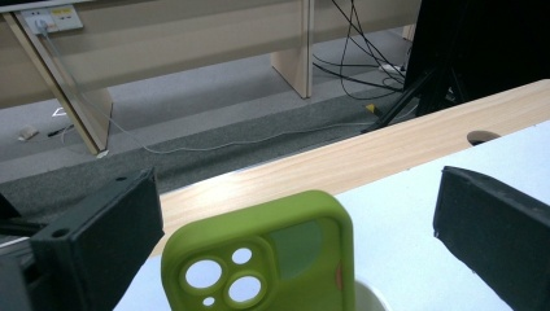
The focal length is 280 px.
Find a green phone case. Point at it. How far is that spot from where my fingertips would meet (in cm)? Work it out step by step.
Where the fingertips would meet: pixel (298, 174), depth ≈ 11.4 cm
Green phone case: pixel (273, 258), depth ≈ 10.8 cm
Forward = object depth - fingertip depth = 10.8 - 11.4 = -0.6 cm
Right of the fingertips ≈ -1.0 cm
Down from the fingertips ≈ 3.2 cm
Distance = √(forward² + right² + down²) = √((-0.6)² + (-1.0)² + 3.2²) = 3.4 cm
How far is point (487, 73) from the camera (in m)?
1.186
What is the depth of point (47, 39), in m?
1.119
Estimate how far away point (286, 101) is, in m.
1.764
